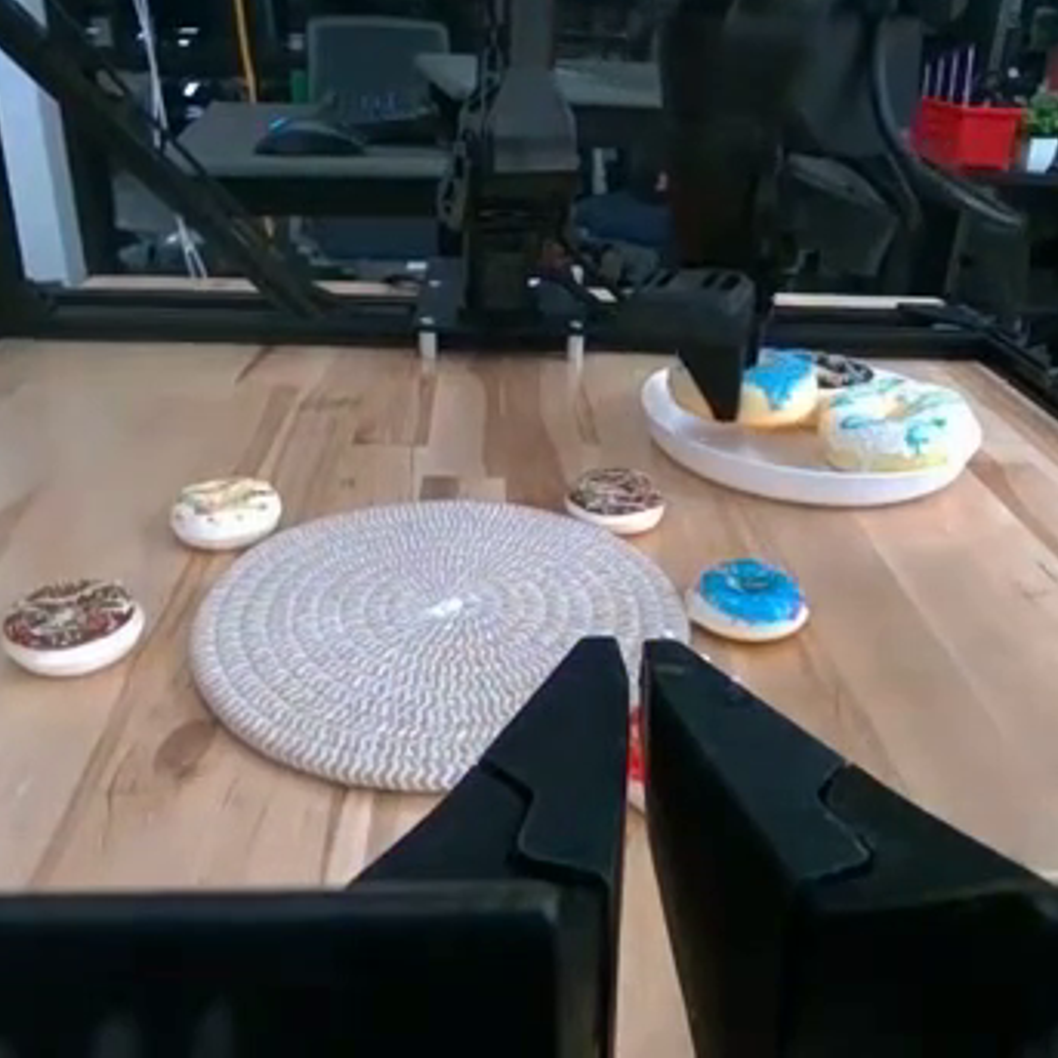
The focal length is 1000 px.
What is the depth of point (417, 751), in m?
0.331
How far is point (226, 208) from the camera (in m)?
0.730
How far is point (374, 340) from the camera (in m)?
0.734
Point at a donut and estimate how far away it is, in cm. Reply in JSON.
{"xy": [72, 627], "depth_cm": 37.3}
